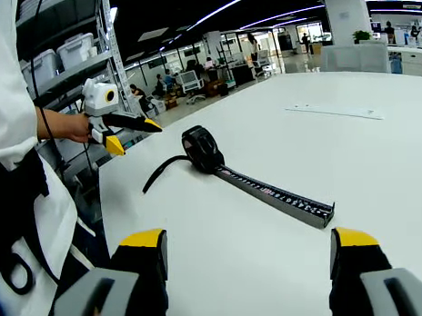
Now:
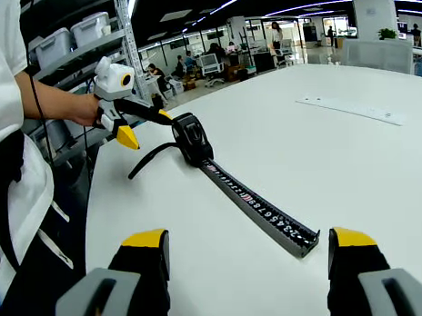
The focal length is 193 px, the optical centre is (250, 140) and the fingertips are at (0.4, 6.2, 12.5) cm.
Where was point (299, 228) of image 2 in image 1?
[316, 205]
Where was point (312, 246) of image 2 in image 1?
[330, 216]
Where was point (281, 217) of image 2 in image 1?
[300, 200]
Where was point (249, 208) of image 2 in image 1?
[272, 198]
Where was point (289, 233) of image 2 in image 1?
[310, 211]
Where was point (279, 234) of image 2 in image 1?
[303, 213]
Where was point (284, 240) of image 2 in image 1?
[307, 217]
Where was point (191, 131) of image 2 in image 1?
[204, 141]
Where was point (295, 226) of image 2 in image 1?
[313, 205]
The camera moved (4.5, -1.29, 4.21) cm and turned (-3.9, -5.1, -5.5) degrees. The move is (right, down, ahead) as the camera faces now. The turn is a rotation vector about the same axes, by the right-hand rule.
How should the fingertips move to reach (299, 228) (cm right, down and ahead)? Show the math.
In image 1: (316, 205)
Lens distortion: too large to triangulate
Estimated depth ≈ 17.0 cm
Right of the camera ≈ 4.8 cm
Down from the camera ≈ 8.6 cm
From the fingertips = (right, down, depth) - fingertips = (4.8, 8.6, 17.0) - (0.4, 6.2, 12.5) = (4.4, 2.4, 4.5) cm
Between the fingers? no
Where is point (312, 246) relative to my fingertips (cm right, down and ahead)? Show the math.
In image 1: (330, 216)
Lens distortion: too large to triangulate
Estimated depth ≈ 15.4 cm
Right of the camera ≈ 5.8 cm
Down from the camera ≈ 9.9 cm
From the fingertips = (right, down, depth) - fingertips = (5.8, 9.9, 15.4) - (0.4, 6.2, 12.5) = (5.4, 3.7, 2.9) cm
Between the fingers? no
